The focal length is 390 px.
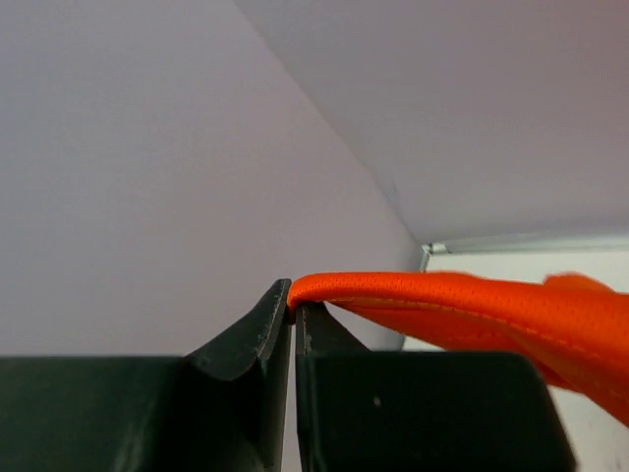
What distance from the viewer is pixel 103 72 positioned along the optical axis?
0.345 metres

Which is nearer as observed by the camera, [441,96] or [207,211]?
[207,211]

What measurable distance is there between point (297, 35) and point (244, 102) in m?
0.113

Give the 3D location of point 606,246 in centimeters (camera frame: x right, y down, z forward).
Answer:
(42.6, 0.6, 54.5)

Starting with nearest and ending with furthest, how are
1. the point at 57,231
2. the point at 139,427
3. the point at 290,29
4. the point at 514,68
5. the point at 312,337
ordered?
1. the point at 139,427
2. the point at 312,337
3. the point at 57,231
4. the point at 514,68
5. the point at 290,29

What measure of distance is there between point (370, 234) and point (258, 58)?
31.4 centimetres

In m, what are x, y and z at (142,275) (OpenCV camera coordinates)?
(-0.161, 0.032, 0.368)

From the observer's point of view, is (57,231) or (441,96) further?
(441,96)

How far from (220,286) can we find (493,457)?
418mm

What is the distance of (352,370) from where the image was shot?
1.53 inches

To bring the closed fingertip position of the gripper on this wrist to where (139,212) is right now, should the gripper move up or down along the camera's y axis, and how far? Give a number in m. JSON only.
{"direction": "up", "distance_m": 0.045}

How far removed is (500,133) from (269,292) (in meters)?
0.473

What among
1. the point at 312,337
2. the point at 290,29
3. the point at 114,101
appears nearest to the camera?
the point at 312,337

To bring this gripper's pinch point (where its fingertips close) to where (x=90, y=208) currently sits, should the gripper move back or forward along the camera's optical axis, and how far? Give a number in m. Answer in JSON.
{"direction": "forward", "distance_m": 0.185}

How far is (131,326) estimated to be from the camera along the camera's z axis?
0.358 meters

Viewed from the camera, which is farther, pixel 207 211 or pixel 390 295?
pixel 207 211

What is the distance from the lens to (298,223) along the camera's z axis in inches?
20.52

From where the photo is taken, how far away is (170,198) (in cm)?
39.2

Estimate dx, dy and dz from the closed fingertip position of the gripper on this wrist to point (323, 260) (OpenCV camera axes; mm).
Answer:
(24, 9, 404)

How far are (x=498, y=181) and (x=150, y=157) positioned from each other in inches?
18.44

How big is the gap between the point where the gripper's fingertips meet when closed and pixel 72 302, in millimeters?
263

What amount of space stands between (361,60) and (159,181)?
0.948ft

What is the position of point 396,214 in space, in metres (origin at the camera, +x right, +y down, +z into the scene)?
(0.156, -0.050, 0.699)

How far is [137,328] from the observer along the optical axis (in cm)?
36.2

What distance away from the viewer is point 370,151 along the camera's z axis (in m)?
0.606

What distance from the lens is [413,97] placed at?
19.59 inches

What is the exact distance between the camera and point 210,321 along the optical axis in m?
0.419
